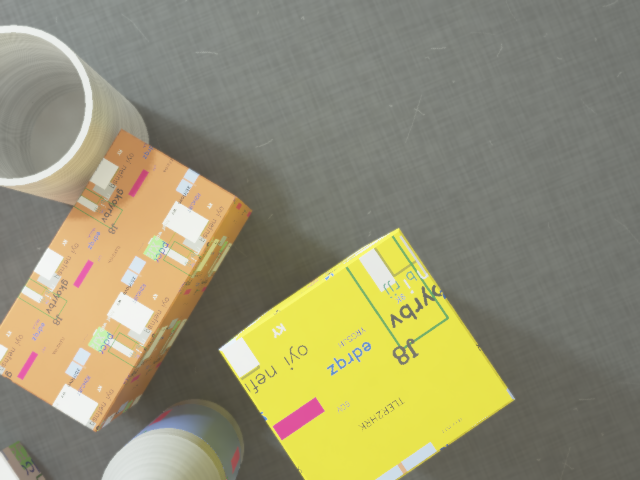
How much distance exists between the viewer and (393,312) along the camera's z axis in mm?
217

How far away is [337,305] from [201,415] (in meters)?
0.17

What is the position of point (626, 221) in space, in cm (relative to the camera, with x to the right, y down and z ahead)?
(18.2, -1.1, 40.3)

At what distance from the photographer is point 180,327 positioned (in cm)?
39.2

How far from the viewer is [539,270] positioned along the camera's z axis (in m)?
0.40

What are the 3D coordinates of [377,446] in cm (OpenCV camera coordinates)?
(1.8, 6.6, 21.5)

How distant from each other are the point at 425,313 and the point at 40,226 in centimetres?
27.4

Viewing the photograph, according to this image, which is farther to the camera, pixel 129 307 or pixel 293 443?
pixel 129 307

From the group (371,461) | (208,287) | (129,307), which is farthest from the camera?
(208,287)

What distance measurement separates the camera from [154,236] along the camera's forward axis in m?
0.33

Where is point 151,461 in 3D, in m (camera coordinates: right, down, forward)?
(-0.074, 0.097, 0.298)

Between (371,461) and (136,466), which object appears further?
(136,466)

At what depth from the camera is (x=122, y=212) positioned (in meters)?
0.33

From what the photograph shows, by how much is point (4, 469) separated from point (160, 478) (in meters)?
0.13

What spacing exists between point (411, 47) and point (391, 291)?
0.23 meters

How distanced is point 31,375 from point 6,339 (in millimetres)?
21

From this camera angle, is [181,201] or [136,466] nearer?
[136,466]

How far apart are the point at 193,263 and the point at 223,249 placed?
0.05m

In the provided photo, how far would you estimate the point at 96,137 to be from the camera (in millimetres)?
315

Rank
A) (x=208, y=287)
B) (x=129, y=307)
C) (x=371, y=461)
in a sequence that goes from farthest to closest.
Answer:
1. (x=208, y=287)
2. (x=129, y=307)
3. (x=371, y=461)

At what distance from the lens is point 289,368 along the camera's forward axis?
21.6 cm

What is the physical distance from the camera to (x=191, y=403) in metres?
0.39

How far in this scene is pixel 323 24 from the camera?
1.338 ft
